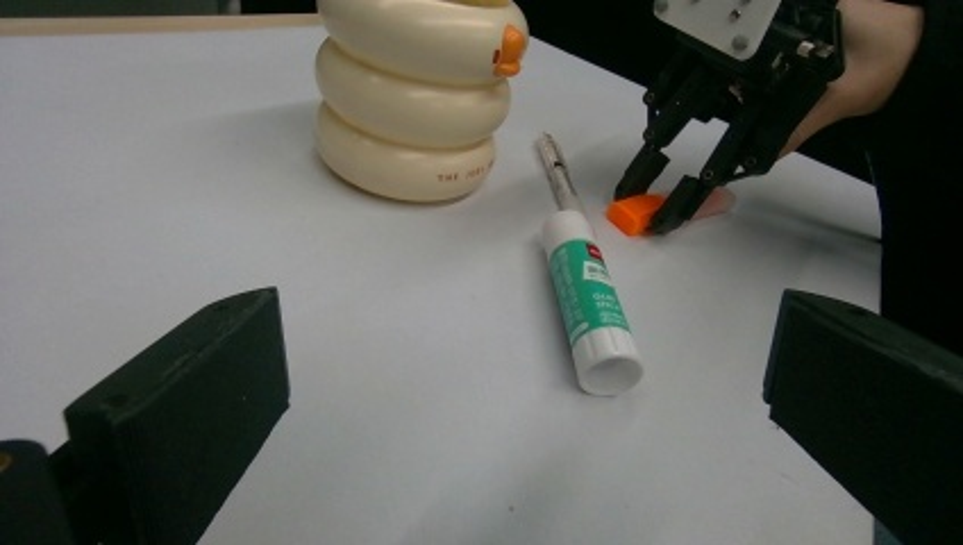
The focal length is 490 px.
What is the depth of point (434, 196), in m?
0.259
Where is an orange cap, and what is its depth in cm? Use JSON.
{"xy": [634, 212], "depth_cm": 29.9}
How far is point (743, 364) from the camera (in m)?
0.236
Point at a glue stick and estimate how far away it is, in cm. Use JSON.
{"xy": [591, 300], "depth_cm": 20.2}
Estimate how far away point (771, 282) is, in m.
0.301
